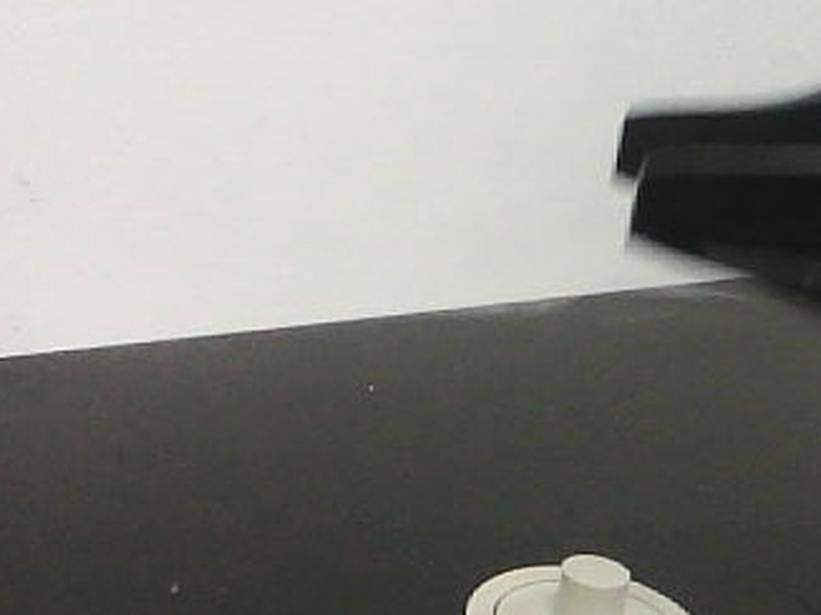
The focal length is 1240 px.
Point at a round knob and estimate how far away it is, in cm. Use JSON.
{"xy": [590, 603], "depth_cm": 38.6}
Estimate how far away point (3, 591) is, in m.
0.540
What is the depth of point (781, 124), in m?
0.367
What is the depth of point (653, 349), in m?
0.949
